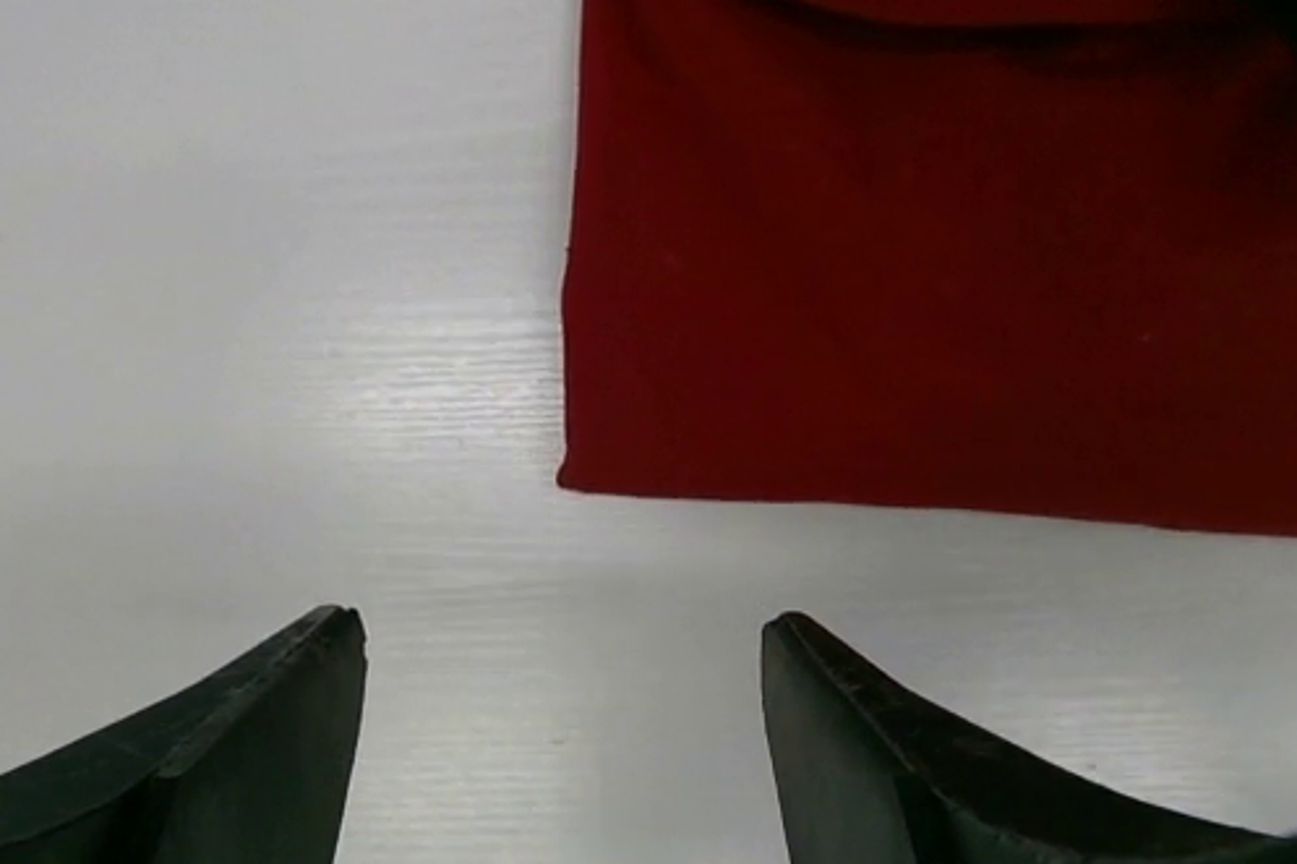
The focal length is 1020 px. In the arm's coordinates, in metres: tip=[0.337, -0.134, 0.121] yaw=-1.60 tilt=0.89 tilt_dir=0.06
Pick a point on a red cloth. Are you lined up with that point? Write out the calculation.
Red cloth: pixel (964, 215)
Where the gripper would land if lowered vertically: (626, 579)
Offset right in the picture ≈ 0.078 m
Offset up in the picture ≈ 0.082 m
Picture right, in the arm's axes = (cos(yaw), sin(yaw)) = (cos(-1.60), sin(-1.60)) = (-0.029, -1.000)
Picture up, in the arm's axes = (-sin(yaw), cos(yaw)) = (1.000, -0.029)
Move = offset right × picture right + offset up × picture up = 0.078 × (-0.029, -1.000) + 0.082 × (1.000, -0.029) = (0.080, -0.080) m
Goal = tip + move = (0.337, -0.134) + (0.080, -0.080) = (0.417, -0.214) m
Distance to move = √(0.080² + (-0.080)²) = 0.113 m
Lined up (within 0.02 m)? 0.113 ≥ 0.02, so no
